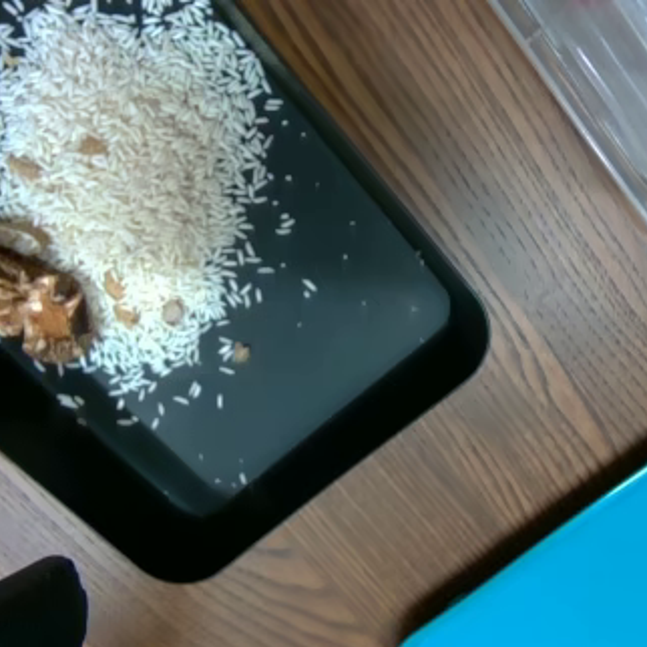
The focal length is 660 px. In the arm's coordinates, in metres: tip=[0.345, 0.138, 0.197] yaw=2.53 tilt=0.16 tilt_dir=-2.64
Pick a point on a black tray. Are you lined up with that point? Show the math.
Black tray: at (366, 350)
Going straight down, the gripper lands at: (365, 298)
Offset right in the picture: about 0.001 m
Offset up in the picture: about -0.024 m
Picture right, in the arm's axes = (cos(yaw), sin(yaw)) = (cos(2.53), sin(2.53)) = (-0.819, 0.574)
Picture up, in the arm's axes = (-sin(yaw), cos(yaw)) = (-0.574, -0.819)
Move = offset right * picture right + offset up * picture up = 0.001 * (-0.819, 0.574) + (-0.024) * (-0.574, -0.819) = (0.013, 0.020) m
Goal = tip + move = (0.345, 0.138) + (0.013, 0.020) = (0.358, 0.158) m
Distance to move = sqrt(0.013^2 + 0.020^2) = 0.024 m
Lined up (within 0.02 m)? 0.024 >= 0.02, so no
